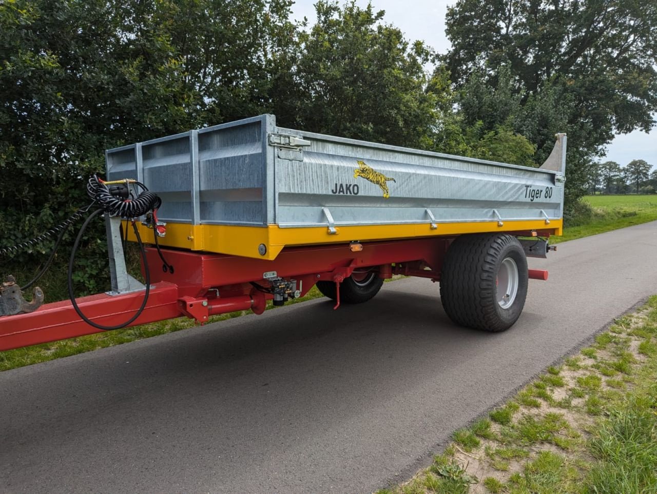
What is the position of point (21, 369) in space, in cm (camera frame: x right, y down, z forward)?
(-275, 109, 403)

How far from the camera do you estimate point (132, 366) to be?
4.07 m

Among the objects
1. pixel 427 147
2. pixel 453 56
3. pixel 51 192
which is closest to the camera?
pixel 51 192

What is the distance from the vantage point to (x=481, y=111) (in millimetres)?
15805

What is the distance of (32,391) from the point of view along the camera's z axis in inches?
140

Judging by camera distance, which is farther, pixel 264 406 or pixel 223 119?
pixel 223 119

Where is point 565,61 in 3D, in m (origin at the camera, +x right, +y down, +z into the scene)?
(10.73, -8.40, 20.34)

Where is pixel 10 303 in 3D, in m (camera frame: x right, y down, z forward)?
(-1.72, 0.31, 2.43)

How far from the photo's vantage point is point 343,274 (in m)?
3.88

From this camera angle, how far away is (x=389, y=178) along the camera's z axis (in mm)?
3449

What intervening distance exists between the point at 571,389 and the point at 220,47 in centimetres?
680

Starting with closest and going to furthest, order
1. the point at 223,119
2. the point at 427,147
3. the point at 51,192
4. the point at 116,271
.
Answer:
the point at 116,271 → the point at 51,192 → the point at 223,119 → the point at 427,147

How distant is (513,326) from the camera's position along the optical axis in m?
5.11

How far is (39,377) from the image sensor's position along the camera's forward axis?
383cm

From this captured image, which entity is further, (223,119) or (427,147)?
(427,147)

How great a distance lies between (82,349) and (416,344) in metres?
3.34

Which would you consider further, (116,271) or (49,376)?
(49,376)

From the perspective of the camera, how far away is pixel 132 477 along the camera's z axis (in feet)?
8.18

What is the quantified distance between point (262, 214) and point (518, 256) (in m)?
3.48

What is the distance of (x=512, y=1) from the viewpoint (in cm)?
2089

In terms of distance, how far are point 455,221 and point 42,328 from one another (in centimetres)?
329

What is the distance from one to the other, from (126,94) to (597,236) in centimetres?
1426

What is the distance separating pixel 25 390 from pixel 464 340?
13.0 ft
